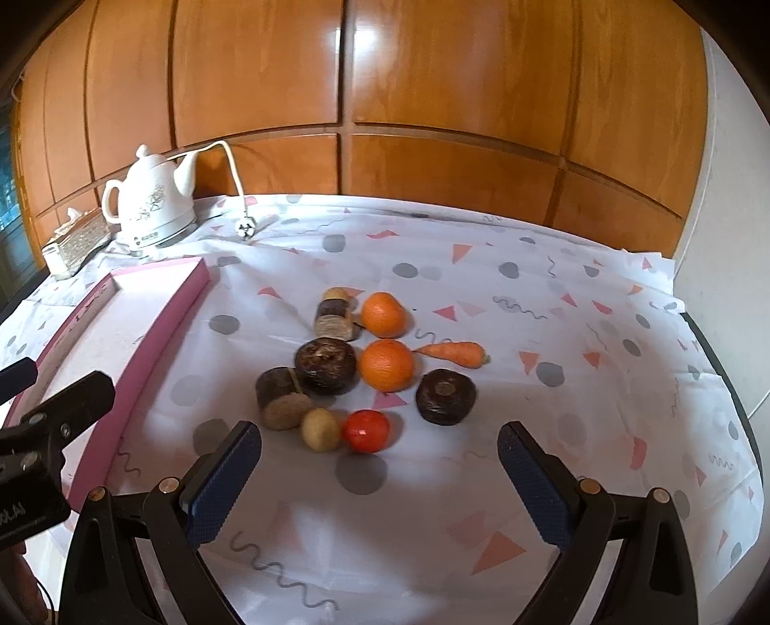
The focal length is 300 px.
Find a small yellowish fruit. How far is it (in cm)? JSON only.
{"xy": [321, 429], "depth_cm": 16.2}
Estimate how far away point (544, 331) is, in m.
0.28
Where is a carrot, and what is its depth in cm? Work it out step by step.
Position in the image: (453, 354)
Edge pixels: (424, 346), (488, 358)
Apparent span = √((488 - 424)² + (358 - 346)²) = 65 px
Real span ≈ 5.4 cm
Depth = focal length × real span / apparent span = 300 × 5.4 / 65 = 24.9 cm
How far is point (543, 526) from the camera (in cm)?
6.3
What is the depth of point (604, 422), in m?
0.19
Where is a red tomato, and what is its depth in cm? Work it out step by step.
Position in the image: (367, 431)
Edge pixels: (342, 431), (391, 431)
Apparent span = 391 - 342 = 49 px
Real span ≈ 2.9 cm
Depth = focal length × real span / apparent span = 300 × 2.9 / 49 = 17.8 cm
